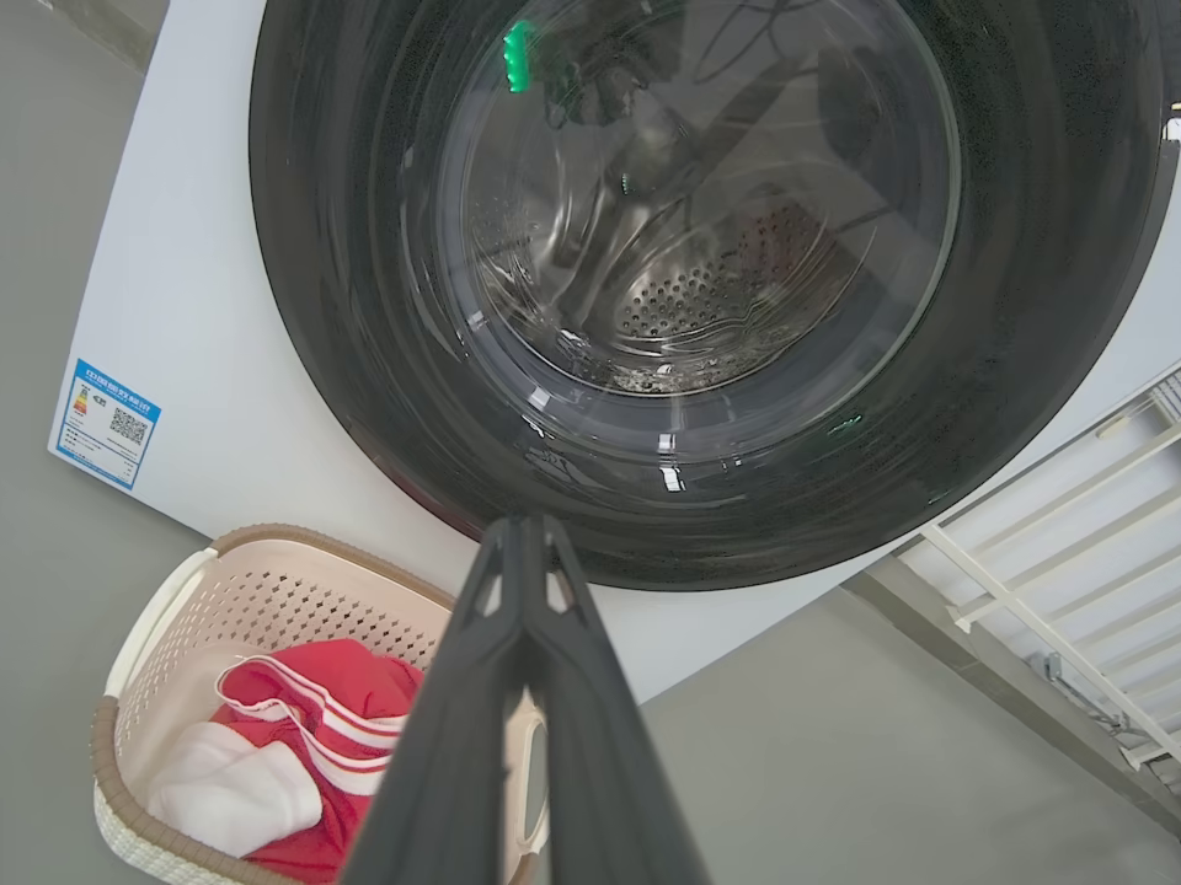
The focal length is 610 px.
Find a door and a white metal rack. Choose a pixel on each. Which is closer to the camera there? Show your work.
Door: pixel (345, 306), depth ≈ 34.8 cm
White metal rack: pixel (1171, 492), depth ≈ 114.5 cm
Compare the depths: 34.8 < 114.5
Closer: door
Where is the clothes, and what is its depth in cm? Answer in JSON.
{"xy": [308, 687], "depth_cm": 39.0}
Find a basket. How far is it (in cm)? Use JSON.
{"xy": [161, 615], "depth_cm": 33.9}
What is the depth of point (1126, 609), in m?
1.306
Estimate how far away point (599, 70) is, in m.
0.318
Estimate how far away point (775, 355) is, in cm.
39.9
